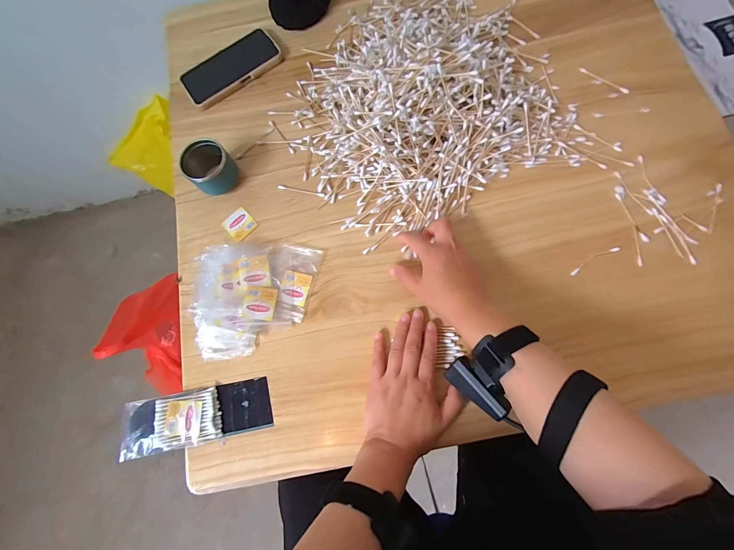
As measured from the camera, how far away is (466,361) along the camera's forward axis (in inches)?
13.18

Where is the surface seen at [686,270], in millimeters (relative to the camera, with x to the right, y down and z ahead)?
(399, -5, 395)

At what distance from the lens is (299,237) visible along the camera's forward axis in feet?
1.454

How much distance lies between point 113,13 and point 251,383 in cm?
184.6

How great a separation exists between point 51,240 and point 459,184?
1438 mm

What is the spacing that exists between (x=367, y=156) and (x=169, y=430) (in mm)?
428

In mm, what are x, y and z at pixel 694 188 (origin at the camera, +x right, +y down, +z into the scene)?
(428, -113, 414)

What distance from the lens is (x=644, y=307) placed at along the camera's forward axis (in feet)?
1.306

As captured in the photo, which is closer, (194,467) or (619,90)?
(194,467)

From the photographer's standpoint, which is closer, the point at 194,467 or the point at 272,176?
the point at 194,467

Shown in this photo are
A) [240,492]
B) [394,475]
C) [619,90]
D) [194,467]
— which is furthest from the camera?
[240,492]

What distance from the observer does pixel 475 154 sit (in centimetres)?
42.8

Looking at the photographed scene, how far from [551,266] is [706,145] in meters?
0.276

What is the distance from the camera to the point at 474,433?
1.169 feet

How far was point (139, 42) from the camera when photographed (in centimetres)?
144.4

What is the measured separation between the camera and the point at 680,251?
396mm

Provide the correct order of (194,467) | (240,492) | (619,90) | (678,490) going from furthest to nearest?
(240,492), (619,90), (194,467), (678,490)

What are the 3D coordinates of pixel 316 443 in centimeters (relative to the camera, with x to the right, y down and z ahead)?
(-6.1, 20.3, 38.1)

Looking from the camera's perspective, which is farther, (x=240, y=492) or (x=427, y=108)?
(x=240, y=492)

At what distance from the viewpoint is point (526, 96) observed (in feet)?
1.452

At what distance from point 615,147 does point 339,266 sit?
1.362 ft

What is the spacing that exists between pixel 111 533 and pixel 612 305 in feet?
4.299

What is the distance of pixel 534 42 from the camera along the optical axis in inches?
19.10
